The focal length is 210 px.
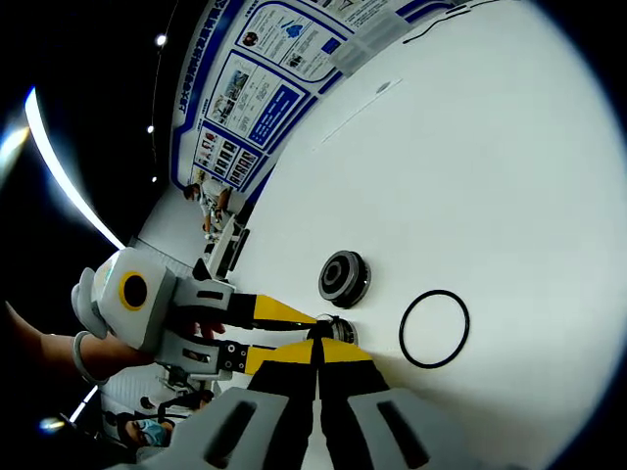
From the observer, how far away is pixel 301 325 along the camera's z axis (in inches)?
5.53

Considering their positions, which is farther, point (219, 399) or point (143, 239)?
point (143, 239)

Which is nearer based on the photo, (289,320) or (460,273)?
(460,273)

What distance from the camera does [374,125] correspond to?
0.896 feet

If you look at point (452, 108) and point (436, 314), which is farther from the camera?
point (452, 108)

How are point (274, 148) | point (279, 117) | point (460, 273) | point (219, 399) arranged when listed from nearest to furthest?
point (219, 399) < point (460, 273) < point (279, 117) < point (274, 148)

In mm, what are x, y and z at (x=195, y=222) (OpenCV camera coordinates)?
(-2735, -444, 4082)

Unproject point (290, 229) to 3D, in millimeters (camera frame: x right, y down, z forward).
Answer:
(-46, -22, 352)

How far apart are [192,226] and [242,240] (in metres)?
4.227

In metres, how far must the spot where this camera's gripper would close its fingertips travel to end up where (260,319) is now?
0.047

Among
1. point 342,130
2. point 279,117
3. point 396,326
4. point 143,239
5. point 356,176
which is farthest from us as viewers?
point 143,239

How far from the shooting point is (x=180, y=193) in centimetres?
398.2

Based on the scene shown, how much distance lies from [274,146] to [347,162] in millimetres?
2673

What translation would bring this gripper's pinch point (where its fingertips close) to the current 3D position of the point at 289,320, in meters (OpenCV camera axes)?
(-0.024, -0.006, 0.013)

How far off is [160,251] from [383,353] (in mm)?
4929

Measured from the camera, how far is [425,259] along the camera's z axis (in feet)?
0.393

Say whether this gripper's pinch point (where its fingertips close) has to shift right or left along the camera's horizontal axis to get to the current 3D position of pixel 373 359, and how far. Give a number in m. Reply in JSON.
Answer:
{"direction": "right", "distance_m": 0.032}

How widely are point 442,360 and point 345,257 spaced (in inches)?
4.06

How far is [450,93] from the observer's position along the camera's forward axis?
0.505 feet

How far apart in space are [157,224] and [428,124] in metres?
5.070

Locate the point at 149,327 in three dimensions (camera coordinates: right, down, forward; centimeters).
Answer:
(-12.4, 6.3, 10.6)

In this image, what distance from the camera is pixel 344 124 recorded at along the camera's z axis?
1.314 ft

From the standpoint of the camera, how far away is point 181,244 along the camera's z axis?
387.8 cm

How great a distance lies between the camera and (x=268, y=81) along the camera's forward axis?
67.60 inches

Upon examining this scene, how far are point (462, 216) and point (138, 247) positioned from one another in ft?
16.946

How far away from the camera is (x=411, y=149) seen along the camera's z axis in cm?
17.8

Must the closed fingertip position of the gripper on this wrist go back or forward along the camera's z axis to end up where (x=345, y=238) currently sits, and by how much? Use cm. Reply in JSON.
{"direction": "forward", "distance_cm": 8.0}
